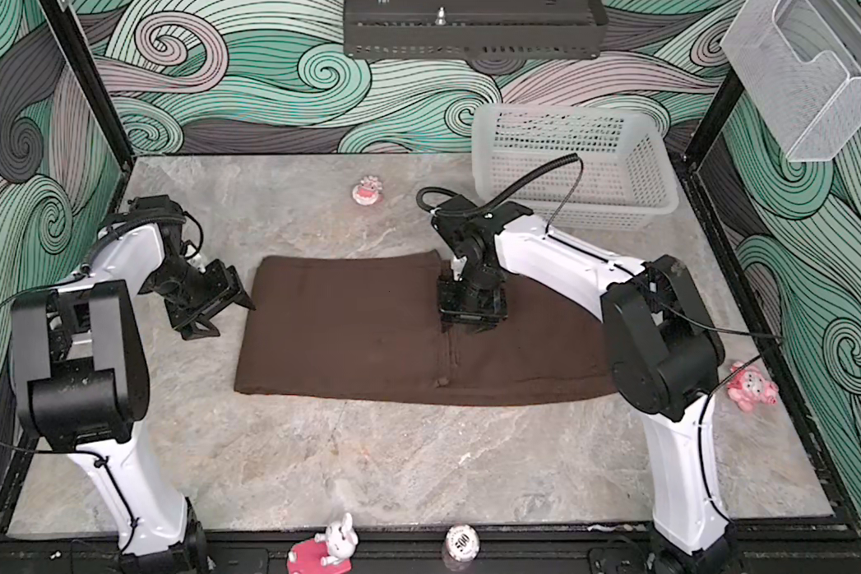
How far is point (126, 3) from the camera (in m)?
1.027
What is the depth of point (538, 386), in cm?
89.9
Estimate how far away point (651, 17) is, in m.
1.056
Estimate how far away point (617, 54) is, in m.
1.112
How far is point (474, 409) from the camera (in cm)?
89.6
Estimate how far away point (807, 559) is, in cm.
77.9
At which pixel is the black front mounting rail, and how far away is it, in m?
(807, 569), 0.767 m
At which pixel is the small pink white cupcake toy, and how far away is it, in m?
(368, 192), 1.148 m
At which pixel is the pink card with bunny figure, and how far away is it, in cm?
(325, 557), 72.0 cm
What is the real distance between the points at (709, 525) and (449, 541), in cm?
28.9
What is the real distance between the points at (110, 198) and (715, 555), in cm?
116.1
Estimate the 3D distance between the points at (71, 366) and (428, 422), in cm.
53.4
